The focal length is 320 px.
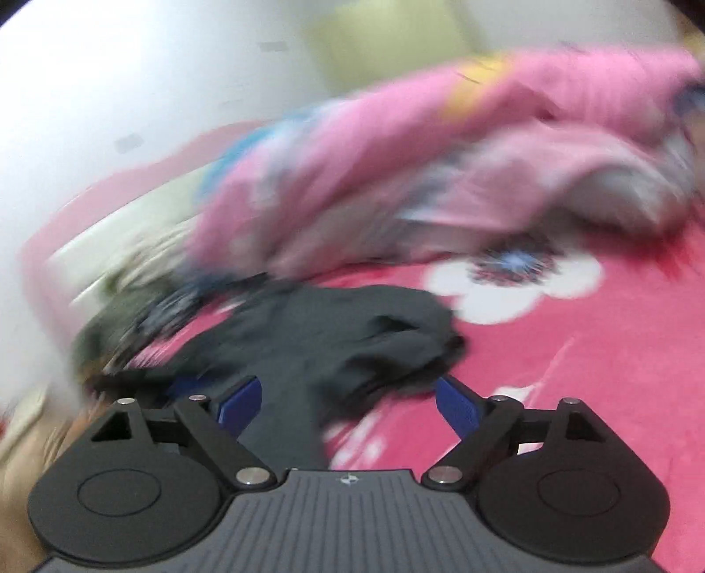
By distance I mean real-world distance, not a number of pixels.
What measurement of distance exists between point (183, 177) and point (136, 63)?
715 mm

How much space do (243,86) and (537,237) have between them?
1714 millimetres

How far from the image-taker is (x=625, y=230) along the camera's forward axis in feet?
0.892

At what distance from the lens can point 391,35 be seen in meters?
1.641

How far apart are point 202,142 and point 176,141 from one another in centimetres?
12.8

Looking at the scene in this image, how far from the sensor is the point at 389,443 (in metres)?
0.207

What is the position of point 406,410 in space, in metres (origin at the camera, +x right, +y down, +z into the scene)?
(0.040, 0.076, 0.222)

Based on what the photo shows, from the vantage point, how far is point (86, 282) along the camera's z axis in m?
0.911

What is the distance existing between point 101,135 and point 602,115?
1.568m

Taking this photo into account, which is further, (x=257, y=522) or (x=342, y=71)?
(x=342, y=71)

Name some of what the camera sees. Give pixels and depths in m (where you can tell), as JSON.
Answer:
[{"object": "sheet", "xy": [595, 354], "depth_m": 0.189}, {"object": "quilt", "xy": [441, 154]}, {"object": "shorts", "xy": [334, 335]}]

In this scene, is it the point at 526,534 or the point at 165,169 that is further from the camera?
the point at 165,169

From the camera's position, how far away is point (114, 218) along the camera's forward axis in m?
0.967

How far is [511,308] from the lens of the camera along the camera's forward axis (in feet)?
0.899

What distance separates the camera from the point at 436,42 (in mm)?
1540

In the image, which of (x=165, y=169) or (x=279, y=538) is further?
(x=165, y=169)

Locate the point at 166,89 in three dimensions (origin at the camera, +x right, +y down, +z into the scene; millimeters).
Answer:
(-862, -1001, 1126)

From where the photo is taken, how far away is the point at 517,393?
0.650 feet
